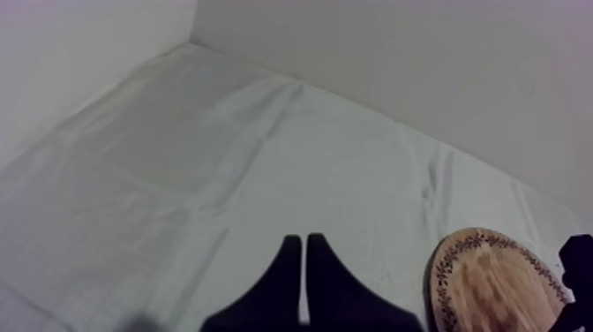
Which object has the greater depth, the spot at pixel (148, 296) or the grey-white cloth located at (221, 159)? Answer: The grey-white cloth located at (221, 159) is the farther one.
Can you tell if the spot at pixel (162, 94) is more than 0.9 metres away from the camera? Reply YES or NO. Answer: NO
